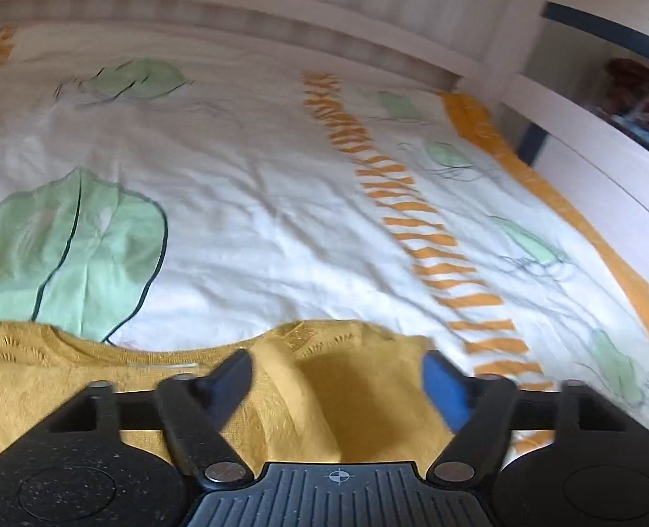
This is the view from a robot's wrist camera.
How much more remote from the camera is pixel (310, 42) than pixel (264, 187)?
Approx. 496 millimetres.

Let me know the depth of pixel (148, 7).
Approx. 781 millimetres.

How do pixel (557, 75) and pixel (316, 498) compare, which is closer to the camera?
Pixel (316, 498).

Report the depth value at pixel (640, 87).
Approx. 1003 millimetres.

